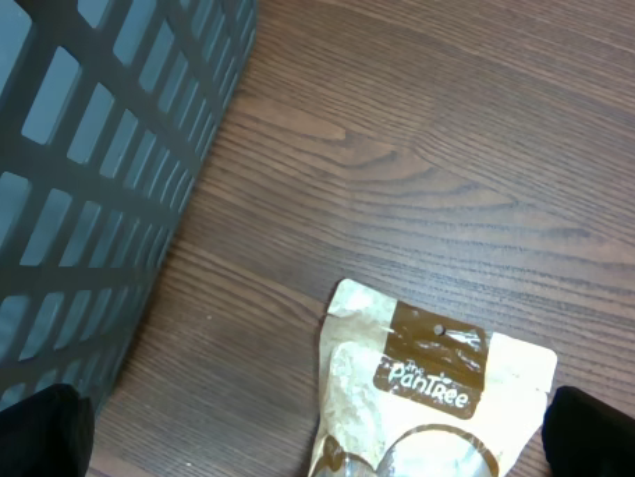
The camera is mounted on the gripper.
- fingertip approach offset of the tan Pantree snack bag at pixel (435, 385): 16 cm
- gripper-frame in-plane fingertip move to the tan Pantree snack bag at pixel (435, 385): Right: 9 cm / down: 14 cm
